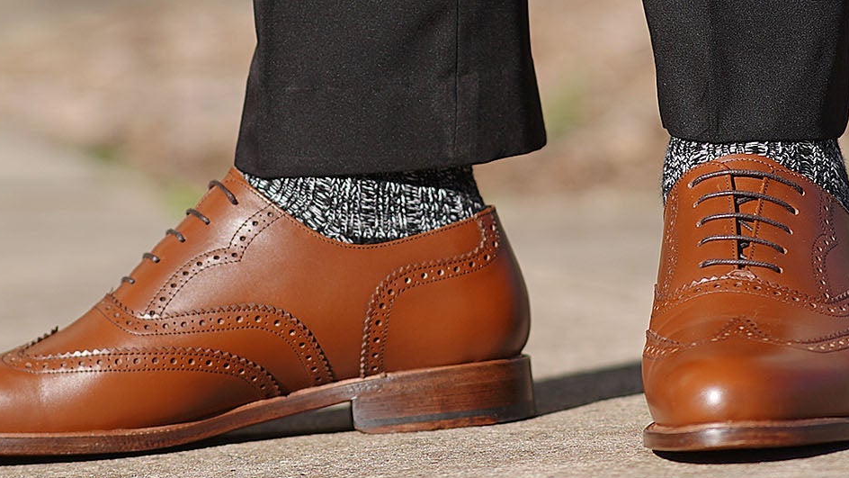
How far from the camera would you say the trouser hem @ (388, 128) is?
Options: 2.8 feet | 4.4 feet | 1.8 feet
4.4 feet
